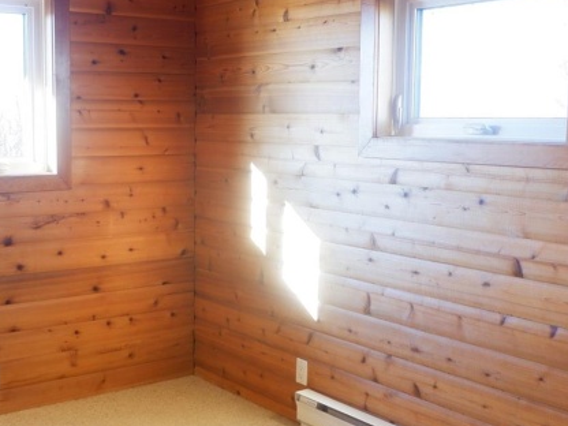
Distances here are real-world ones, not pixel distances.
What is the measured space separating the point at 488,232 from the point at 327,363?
102 centimetres

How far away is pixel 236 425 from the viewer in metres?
3.67

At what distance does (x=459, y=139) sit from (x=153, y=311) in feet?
6.18

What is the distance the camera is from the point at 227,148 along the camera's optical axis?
4034 millimetres

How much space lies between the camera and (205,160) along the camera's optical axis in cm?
418

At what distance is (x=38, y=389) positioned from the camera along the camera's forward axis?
380 centimetres

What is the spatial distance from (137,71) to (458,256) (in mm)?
1842

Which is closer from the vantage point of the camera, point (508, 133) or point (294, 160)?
point (508, 133)

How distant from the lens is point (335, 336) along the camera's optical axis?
11.6 ft

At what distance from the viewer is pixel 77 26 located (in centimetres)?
376

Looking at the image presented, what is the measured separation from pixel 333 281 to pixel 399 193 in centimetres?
53

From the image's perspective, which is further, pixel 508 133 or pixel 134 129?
pixel 134 129

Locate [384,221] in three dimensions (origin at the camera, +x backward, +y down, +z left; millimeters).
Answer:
(-3271, 35, -382)

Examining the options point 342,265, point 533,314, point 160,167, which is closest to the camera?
point 533,314

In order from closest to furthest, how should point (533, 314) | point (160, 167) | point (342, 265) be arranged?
point (533, 314)
point (342, 265)
point (160, 167)

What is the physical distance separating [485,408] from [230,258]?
1537 mm

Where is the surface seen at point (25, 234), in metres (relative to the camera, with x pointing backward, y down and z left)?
(-3.69, 0.09, 1.17)

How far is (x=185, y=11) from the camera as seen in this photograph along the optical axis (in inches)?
163

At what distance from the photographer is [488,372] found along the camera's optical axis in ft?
9.64

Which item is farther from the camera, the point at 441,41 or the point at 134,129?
the point at 134,129

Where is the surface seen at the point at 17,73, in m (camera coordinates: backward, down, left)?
(-3.71, -0.63, 1.21)

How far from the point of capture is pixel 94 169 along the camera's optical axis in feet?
12.8

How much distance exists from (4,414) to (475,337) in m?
2.12
